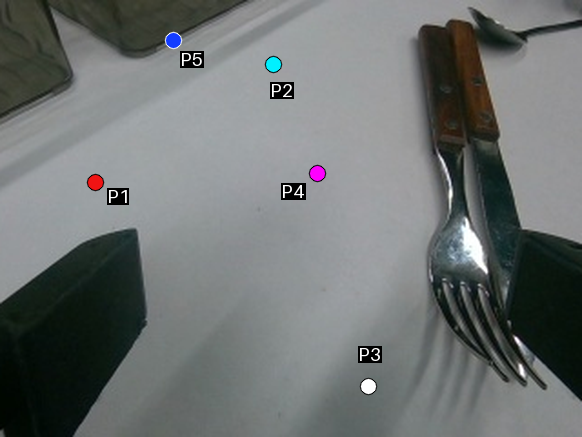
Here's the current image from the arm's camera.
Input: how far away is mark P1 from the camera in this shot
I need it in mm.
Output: 152 mm
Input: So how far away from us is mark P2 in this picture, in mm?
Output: 208 mm
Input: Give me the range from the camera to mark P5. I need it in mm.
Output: 208 mm
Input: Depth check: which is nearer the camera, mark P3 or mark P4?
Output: Mark P3
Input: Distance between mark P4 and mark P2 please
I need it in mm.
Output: 77 mm
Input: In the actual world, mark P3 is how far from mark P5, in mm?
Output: 190 mm
